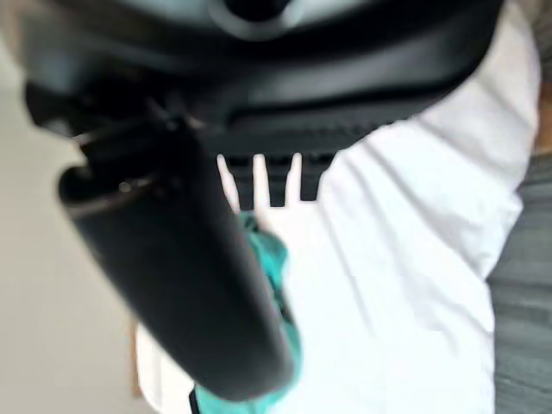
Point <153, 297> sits 6 cm from the camera.
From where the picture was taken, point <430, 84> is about 5 cm away.
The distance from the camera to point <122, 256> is 5 cm.
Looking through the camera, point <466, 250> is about 29 cm away.
